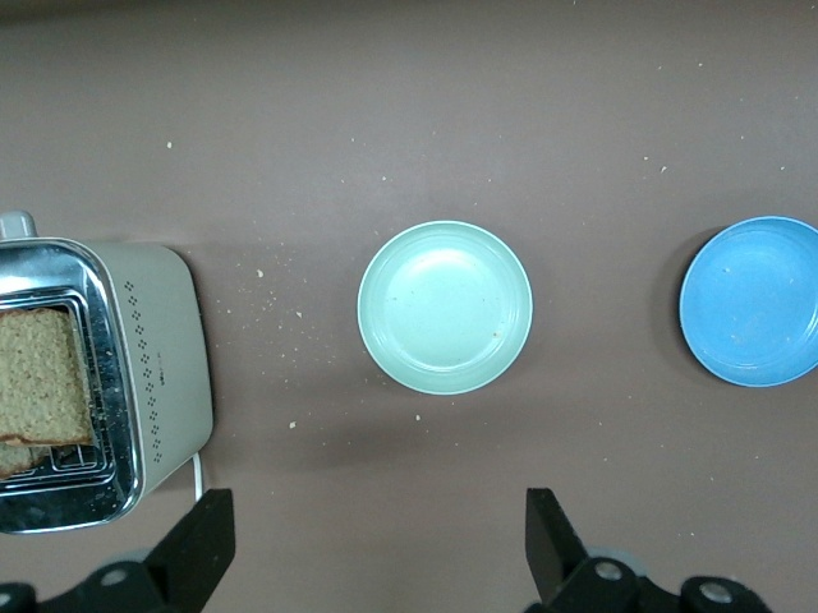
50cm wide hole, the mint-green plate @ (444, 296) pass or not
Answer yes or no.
yes
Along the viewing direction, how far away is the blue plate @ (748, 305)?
approx. 57.8cm
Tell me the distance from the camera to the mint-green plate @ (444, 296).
approx. 57.8cm
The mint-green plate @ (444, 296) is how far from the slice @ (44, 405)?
approx. 39.1cm
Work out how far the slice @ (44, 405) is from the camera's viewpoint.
approx. 39.3cm
